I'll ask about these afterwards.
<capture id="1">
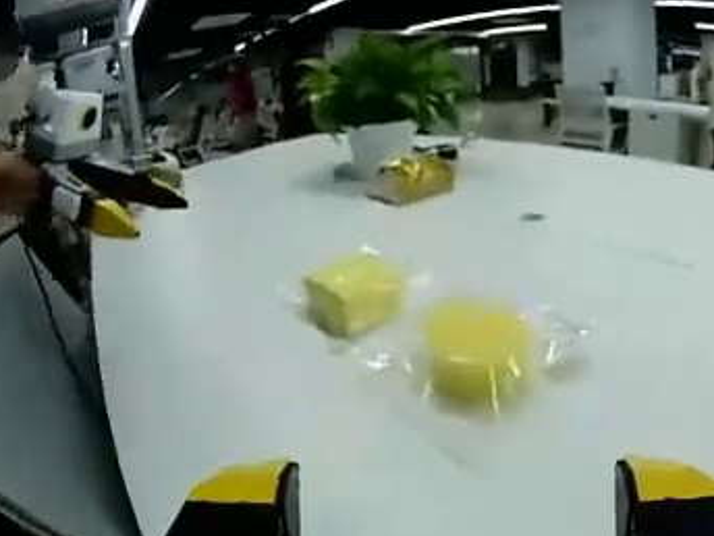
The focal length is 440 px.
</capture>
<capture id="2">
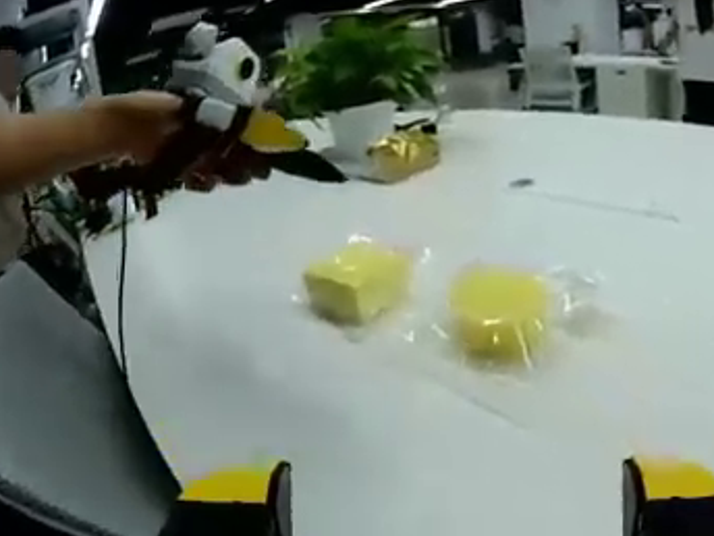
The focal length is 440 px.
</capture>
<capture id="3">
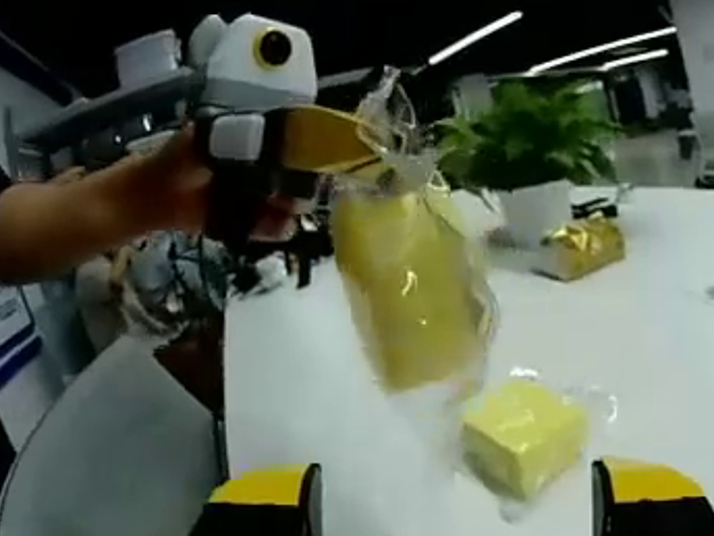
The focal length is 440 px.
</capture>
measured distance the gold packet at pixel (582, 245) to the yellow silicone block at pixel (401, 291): 0.57 m
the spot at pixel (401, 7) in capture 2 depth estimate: 4.78 m
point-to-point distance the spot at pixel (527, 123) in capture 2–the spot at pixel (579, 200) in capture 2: 0.57 m
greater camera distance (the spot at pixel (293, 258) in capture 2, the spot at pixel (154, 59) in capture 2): the spot at pixel (154, 59) in capture 2
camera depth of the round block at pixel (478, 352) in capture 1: 0.28 m
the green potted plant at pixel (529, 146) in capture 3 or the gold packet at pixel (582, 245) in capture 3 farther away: the green potted plant
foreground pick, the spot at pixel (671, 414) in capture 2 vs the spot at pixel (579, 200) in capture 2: the spot at pixel (671, 414) in capture 2
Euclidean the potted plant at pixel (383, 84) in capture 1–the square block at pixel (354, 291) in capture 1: 0.61 m
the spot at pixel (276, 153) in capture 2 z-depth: 0.34 m
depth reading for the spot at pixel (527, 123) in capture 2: 1.01 m
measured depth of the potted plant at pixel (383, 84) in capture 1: 0.85 m
